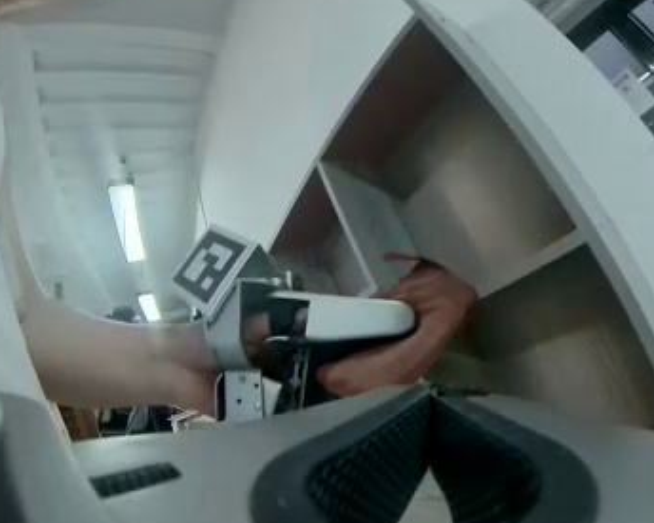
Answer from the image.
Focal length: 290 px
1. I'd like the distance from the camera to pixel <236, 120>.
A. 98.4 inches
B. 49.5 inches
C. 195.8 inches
B. 49.5 inches
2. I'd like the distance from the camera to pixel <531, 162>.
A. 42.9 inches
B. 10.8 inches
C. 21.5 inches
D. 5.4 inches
B. 10.8 inches
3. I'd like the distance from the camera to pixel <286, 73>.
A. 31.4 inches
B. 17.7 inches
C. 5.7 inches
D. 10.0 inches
A. 31.4 inches
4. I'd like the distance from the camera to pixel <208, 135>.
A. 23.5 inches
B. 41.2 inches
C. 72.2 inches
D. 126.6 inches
C. 72.2 inches
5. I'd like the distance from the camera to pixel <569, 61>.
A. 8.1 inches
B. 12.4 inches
A. 8.1 inches
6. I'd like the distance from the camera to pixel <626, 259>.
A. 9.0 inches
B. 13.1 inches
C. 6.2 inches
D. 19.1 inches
C. 6.2 inches
